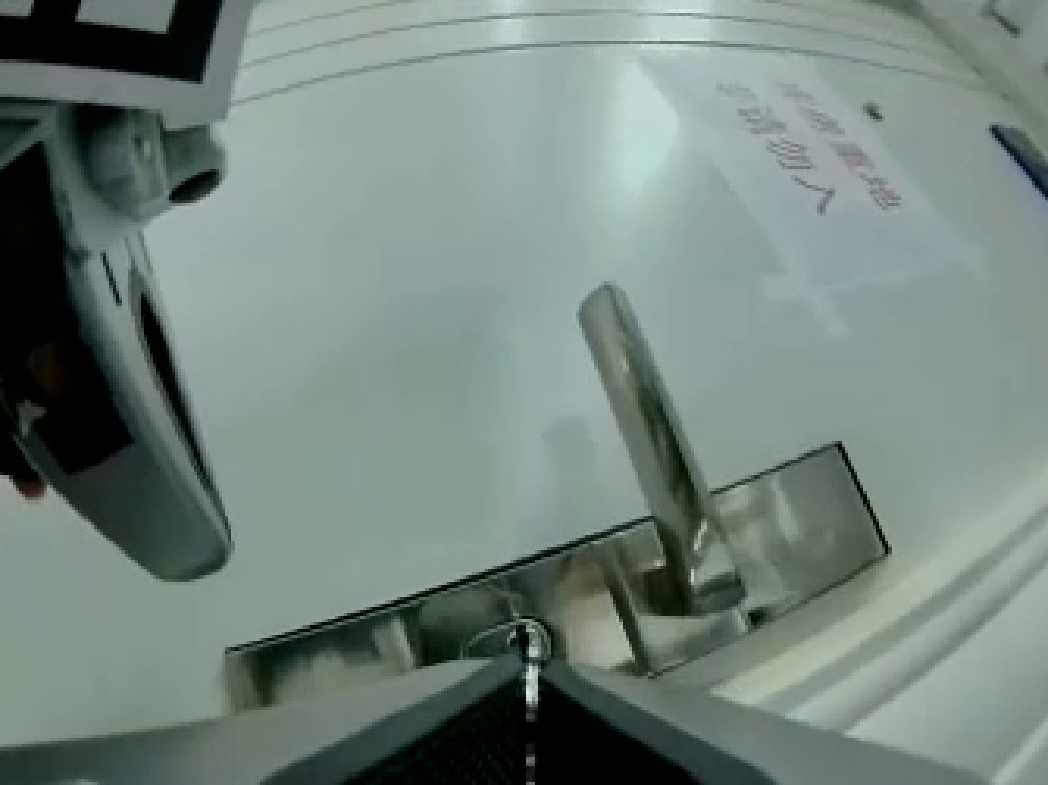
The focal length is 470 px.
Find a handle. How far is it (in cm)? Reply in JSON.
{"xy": [702, 583], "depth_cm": 15.6}
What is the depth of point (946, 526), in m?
0.234
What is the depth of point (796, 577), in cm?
21.4
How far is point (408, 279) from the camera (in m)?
0.263
